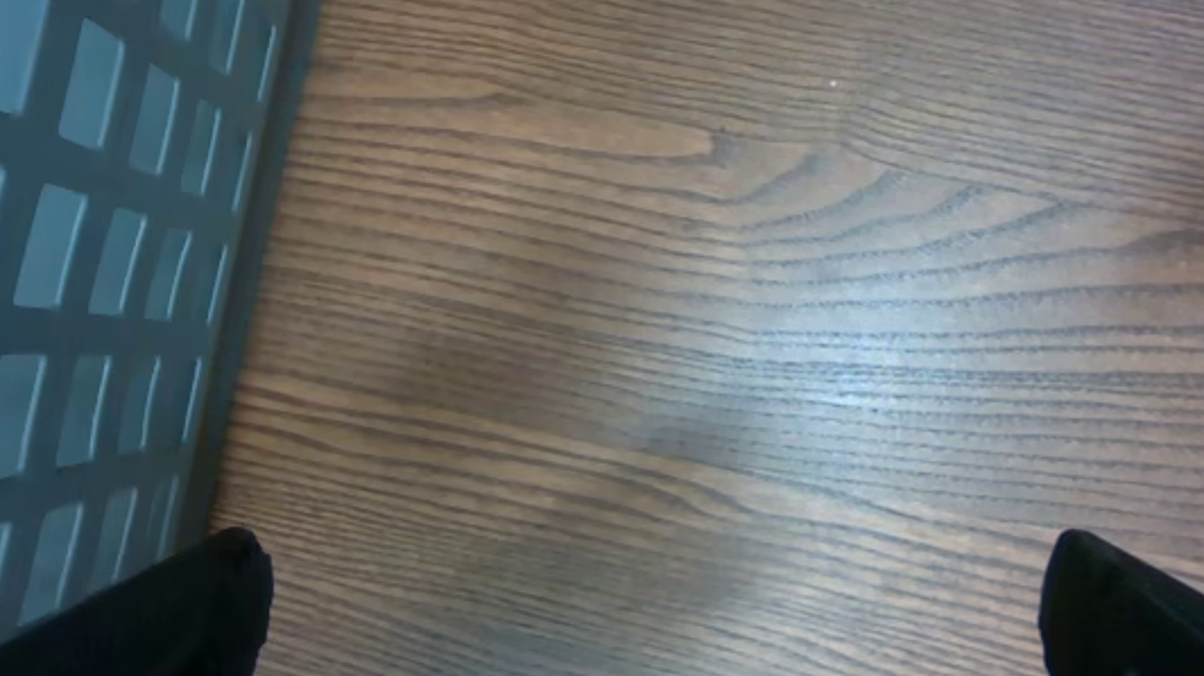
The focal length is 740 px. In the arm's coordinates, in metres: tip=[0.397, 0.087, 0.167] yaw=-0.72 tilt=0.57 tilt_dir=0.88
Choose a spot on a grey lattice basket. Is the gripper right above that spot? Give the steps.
Grey lattice basket: at (116, 14)
Going straight down, the gripper lands at: (650, 460)
Gap right in the picture ≈ -0.121 m
Gap up in the picture ≈ 0.106 m
Picture right, in the arm's axes = (cos(yaw), sin(yaw)) = (cos(-0.72), sin(-0.72)) = (0.752, -0.659)
Picture up, in the arm's axes = (-sin(yaw), cos(yaw)) = (0.659, 0.752)
Move = gap right * picture right + gap up * picture up = -0.121 * (0.752, -0.659) + 0.106 * (0.659, 0.752) = (-0.021, 0.159) m
Goal = tip + move = (0.397, 0.087) + (-0.021, 0.159) = (0.376, 0.246) m
Length of the move = sqrt((-0.021)^2 + 0.159^2) = 0.160 m
Lined up (within 0.02 m)? 0.160 >= 0.02, so no
